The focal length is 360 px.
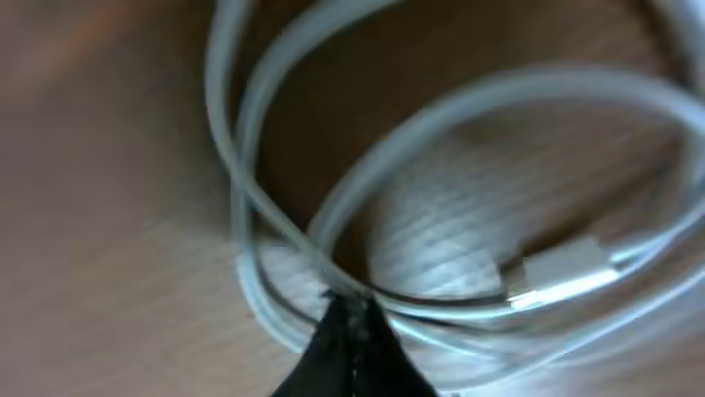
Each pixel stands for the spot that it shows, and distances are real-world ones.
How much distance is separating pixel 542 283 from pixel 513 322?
0.67 inches

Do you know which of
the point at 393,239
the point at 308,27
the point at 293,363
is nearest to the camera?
the point at 308,27

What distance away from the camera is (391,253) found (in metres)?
0.089

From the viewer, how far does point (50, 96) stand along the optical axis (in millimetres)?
74

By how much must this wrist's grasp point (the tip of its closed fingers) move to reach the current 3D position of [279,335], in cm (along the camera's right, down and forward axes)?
(-2.0, 0.5, 0.8)

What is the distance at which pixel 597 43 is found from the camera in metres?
0.066

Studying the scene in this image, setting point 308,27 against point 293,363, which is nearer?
point 308,27

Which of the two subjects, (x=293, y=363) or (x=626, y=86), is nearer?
(x=626, y=86)

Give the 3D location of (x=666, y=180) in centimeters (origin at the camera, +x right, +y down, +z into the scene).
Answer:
(7.0, -0.4, 7.8)

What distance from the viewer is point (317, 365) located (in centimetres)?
6.4

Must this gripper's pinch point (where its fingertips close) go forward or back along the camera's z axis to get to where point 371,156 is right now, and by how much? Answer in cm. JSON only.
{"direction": "back", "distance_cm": 1.7}

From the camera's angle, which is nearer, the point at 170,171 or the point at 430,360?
the point at 170,171

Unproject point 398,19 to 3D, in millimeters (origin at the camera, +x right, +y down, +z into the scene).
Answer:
(9, -33, 65)

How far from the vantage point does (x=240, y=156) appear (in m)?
0.078

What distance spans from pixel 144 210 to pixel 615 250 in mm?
115

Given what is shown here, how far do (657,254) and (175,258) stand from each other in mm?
120

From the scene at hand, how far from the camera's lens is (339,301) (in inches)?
3.72

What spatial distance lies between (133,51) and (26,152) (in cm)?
3.8

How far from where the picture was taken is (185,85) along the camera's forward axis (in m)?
0.072

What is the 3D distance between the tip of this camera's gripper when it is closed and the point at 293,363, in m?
0.027

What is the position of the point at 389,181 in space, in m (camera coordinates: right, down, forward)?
(0.009, -0.003, 0.080)

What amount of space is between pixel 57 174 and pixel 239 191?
0.141 ft

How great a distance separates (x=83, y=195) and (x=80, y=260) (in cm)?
2.1

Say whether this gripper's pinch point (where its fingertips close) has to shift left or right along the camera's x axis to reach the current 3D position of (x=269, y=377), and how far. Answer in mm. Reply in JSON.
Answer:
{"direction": "left", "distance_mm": 25}

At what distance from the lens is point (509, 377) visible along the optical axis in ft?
0.355

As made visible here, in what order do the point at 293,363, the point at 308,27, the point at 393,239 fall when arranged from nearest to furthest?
the point at 308,27 → the point at 393,239 → the point at 293,363

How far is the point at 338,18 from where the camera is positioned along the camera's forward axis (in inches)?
2.59
